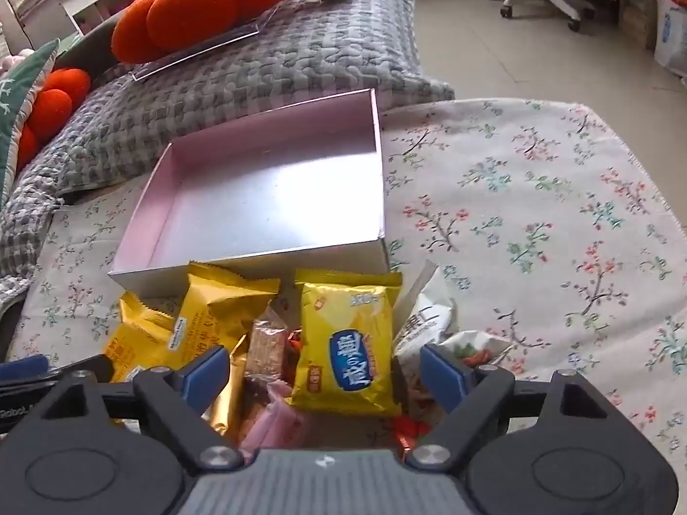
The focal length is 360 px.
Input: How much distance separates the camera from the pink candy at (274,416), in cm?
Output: 19.1 cm.
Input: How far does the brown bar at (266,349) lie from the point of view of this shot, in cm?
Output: 21.3 cm.
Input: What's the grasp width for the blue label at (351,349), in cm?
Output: 2.0 cm.
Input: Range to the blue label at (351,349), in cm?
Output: 18.5 cm.
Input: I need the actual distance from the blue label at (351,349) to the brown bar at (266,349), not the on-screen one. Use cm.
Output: 5.7 cm.
